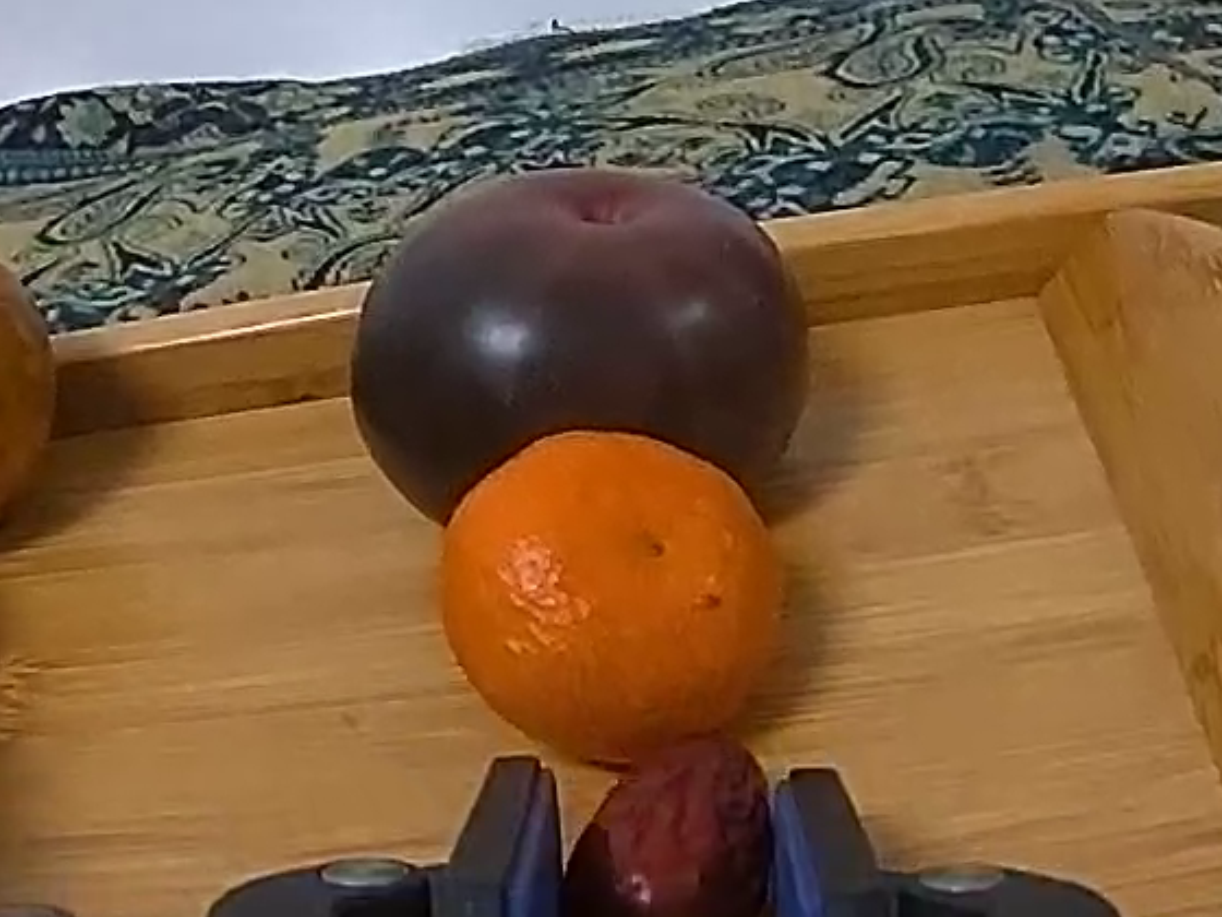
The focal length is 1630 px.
> Any idea how wide the tangerine at (605, 564) is? A rough figure will do.
40 mm.
> Say the depth of the tangerine at (605, 564). A rough figure will do.
184 mm.
